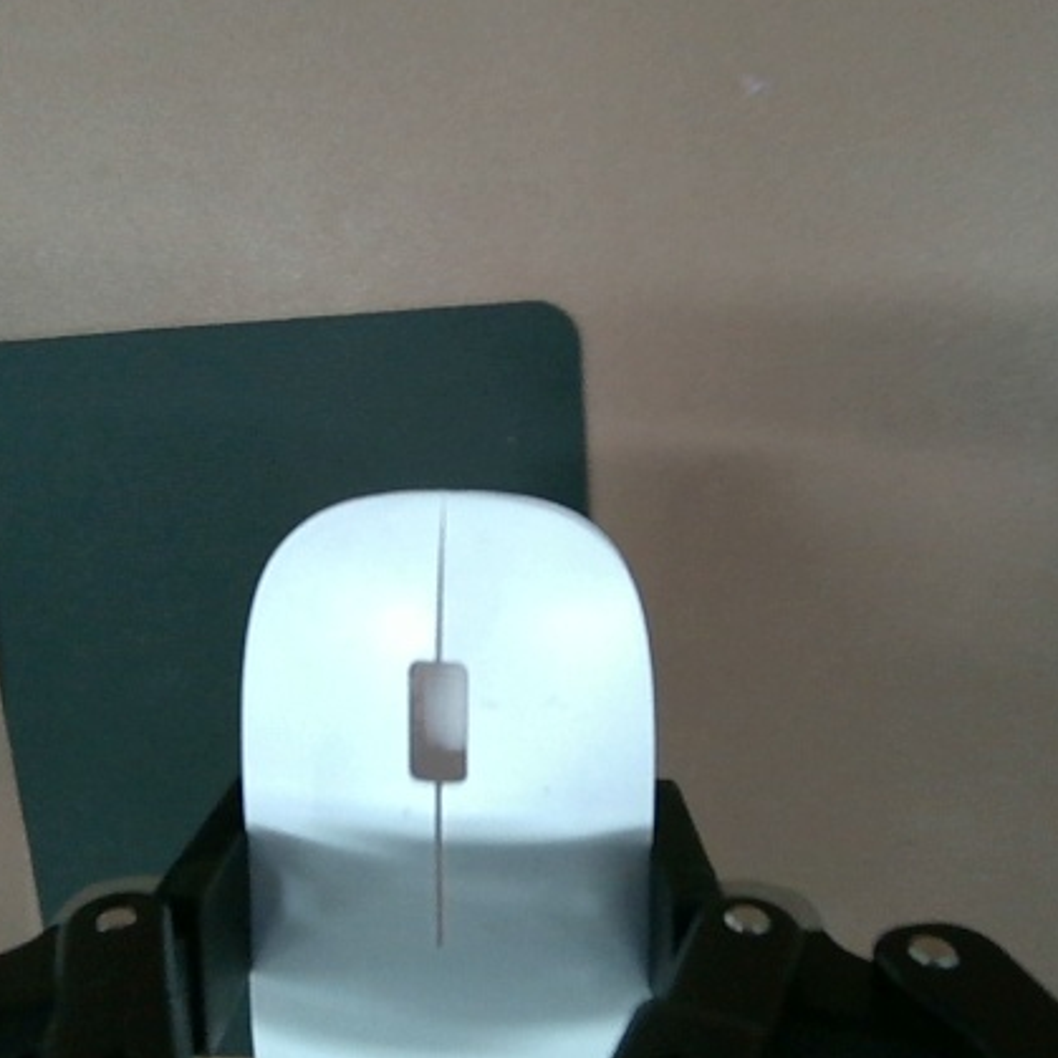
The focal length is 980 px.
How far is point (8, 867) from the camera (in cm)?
27.5
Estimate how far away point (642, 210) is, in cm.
22.7
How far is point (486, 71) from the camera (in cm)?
22.4
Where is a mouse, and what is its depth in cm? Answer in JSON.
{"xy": [448, 685], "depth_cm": 13.1}
